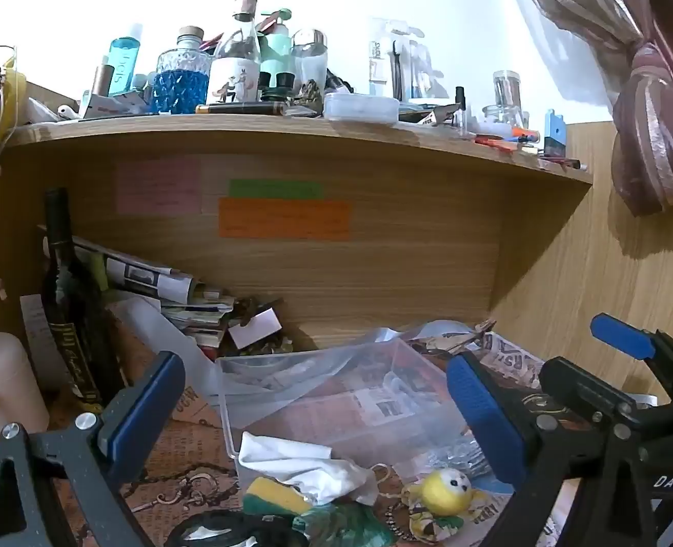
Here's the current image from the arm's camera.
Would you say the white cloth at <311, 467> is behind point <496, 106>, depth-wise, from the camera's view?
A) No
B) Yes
A
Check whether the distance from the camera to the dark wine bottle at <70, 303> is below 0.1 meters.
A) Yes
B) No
B
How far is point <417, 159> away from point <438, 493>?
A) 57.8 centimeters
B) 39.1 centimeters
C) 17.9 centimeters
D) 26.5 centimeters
B
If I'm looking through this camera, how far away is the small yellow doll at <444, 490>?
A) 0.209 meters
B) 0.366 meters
A
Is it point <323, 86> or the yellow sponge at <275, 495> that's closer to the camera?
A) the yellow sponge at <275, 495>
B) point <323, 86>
A
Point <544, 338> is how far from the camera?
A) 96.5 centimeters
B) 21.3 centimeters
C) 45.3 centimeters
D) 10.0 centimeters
C
